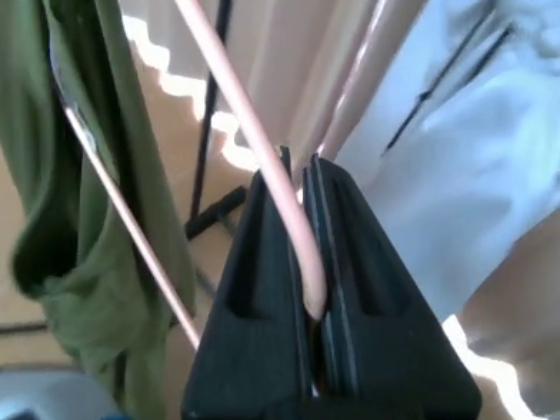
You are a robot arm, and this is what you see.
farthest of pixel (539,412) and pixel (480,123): Pixel (539,412)
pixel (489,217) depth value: 31.6 centimeters
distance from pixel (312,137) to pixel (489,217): 93.3 centimeters
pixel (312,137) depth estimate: 122.6 centimeters
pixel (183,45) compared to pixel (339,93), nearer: Pixel (339,93)
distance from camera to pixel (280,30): 101.8 centimeters
